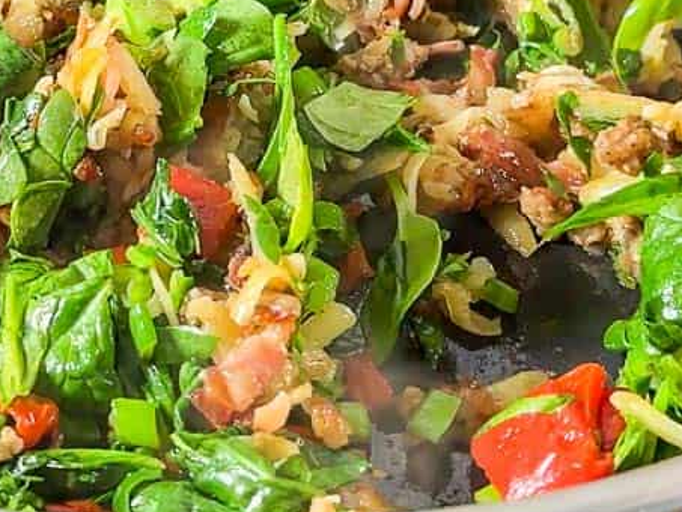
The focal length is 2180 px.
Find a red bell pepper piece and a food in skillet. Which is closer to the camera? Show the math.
Red bell pepper piece: at (548, 437), depth: about 32.6 cm
Food in skillet: at (214, 131), depth: about 36.8 cm
Depths: 32.6 < 36.8
Answer: red bell pepper piece
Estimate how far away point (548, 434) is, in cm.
32.6
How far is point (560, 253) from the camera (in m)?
0.376
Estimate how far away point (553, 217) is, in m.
0.368
